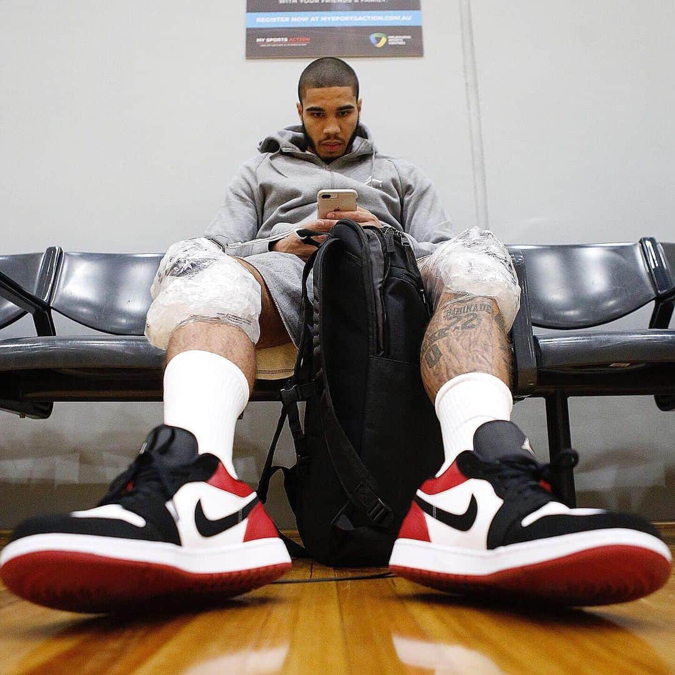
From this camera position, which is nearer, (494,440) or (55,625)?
(55,625)

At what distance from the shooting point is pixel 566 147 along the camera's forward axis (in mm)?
1812

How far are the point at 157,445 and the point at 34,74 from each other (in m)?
1.71

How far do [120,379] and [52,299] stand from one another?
363 millimetres

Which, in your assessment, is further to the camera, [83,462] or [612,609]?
[83,462]

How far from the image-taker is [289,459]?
1.63 m

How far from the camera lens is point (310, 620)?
0.51 m

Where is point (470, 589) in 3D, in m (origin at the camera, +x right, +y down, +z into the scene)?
(0.12, 0.22, 0.53)

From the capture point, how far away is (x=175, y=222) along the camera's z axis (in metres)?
1.75

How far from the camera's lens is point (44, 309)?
1.40m

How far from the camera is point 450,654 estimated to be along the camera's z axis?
0.39 meters

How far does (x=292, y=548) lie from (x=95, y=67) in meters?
1.59

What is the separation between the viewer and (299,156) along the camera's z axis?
141 centimetres

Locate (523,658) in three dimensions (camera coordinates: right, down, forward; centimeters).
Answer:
(12, 20, 38)

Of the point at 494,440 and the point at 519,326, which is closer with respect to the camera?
the point at 494,440

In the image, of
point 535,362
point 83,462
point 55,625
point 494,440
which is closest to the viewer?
point 55,625

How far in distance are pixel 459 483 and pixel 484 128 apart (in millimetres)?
1497

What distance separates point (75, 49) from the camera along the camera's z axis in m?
1.83

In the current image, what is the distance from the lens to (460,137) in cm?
181

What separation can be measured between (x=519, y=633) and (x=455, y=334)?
0.37m

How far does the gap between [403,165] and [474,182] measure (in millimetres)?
435

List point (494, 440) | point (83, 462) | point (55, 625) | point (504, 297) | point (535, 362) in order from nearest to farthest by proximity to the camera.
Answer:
point (55, 625) → point (494, 440) → point (504, 297) → point (535, 362) → point (83, 462)

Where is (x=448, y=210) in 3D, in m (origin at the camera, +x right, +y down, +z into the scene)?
(0.32, -0.37, 1.76)
